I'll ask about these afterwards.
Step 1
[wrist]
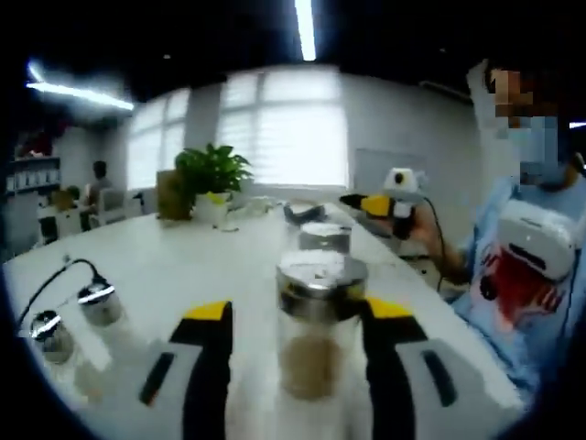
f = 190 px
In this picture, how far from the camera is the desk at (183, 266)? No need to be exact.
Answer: Its depth is about 0.3 meters.
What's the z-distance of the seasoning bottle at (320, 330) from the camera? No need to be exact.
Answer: Roughly 0.1 meters.
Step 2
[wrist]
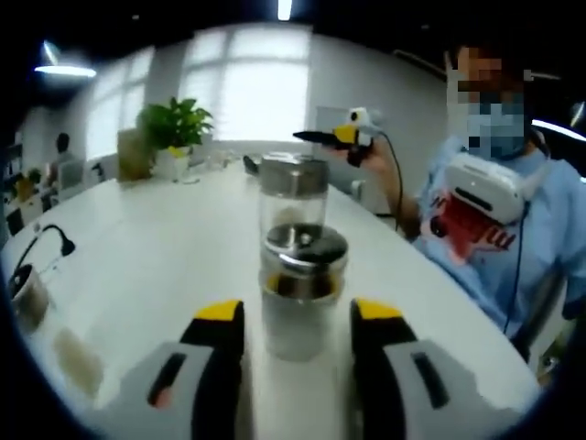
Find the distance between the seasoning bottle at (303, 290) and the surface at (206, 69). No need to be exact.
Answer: Looks like 2.8 meters.
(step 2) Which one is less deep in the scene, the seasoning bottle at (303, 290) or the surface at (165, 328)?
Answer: The seasoning bottle at (303, 290) is closer to the camera.
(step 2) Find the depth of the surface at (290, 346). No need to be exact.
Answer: I'd say 0.1 meters.
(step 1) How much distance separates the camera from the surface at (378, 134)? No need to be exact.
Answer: 2.1 meters.
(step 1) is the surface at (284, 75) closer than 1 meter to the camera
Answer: No.
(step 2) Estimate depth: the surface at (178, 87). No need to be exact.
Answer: The surface at (178, 87) sits about 1.7 meters away.
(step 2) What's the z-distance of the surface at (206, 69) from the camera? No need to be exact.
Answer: About 1.7 meters.
